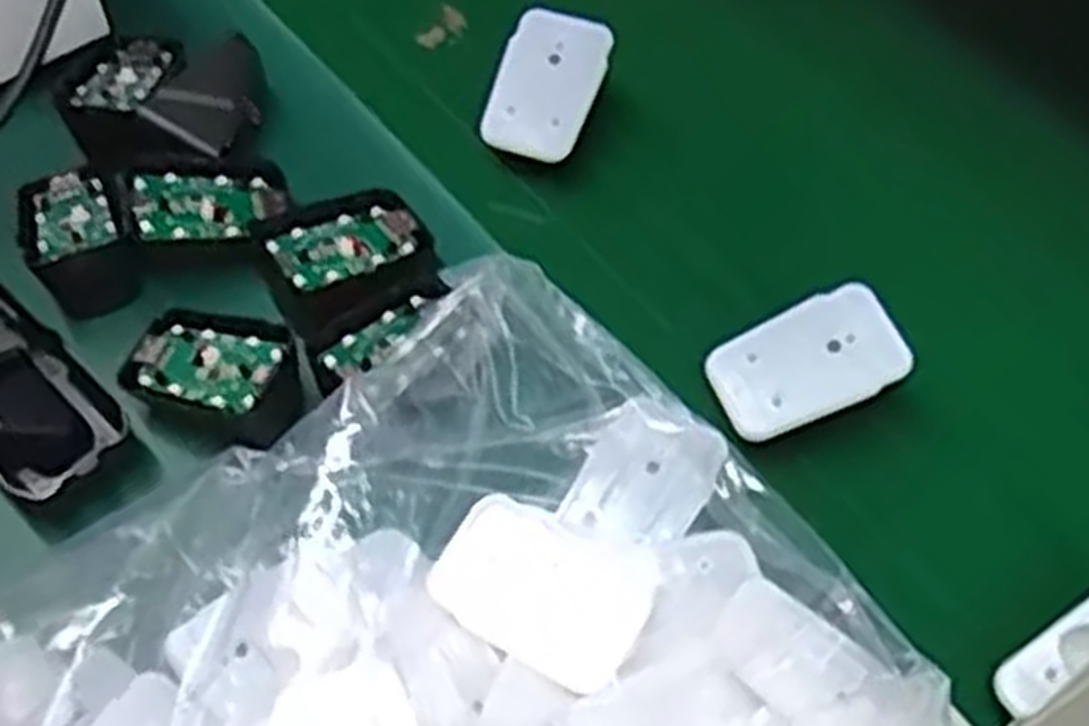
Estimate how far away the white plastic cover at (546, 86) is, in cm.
54.5
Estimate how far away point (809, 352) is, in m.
0.464
